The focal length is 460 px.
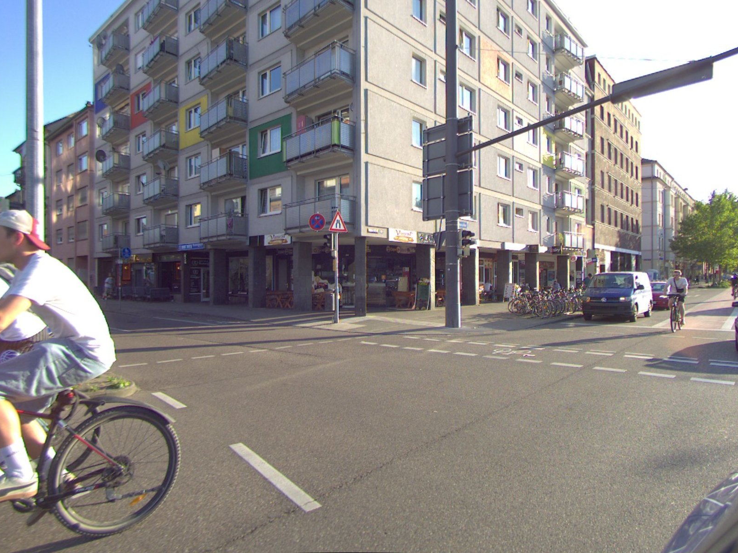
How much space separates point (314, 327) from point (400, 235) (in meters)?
6.21

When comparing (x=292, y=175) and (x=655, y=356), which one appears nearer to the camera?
(x=655, y=356)

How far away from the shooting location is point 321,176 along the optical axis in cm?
2003

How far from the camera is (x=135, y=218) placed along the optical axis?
31916mm

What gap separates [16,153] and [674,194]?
9135cm

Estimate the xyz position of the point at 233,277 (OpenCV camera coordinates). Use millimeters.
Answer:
(-8627, 38, 28698)

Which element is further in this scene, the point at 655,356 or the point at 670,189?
the point at 670,189

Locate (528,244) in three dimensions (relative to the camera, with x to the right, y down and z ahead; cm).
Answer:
(1030, -198, 3011)

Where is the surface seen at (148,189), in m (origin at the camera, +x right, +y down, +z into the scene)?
(-14.07, -5.32, 28.58)

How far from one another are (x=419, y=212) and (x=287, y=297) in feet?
28.0

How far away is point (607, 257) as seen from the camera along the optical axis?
4425cm

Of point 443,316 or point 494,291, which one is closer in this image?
point 443,316

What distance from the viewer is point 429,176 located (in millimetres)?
16721

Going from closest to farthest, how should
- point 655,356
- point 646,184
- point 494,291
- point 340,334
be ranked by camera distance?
point 655,356, point 340,334, point 494,291, point 646,184

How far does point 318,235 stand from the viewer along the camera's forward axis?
19482 millimetres

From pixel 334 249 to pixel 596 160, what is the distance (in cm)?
3030

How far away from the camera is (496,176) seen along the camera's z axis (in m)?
26.6

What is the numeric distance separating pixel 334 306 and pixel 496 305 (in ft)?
27.3

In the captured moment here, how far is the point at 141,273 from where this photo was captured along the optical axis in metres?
31.5

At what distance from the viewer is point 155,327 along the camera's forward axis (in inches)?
600

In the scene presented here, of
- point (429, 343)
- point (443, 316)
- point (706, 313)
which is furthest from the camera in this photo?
point (706, 313)

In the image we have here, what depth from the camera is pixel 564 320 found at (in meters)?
18.0

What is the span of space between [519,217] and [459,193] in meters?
15.1
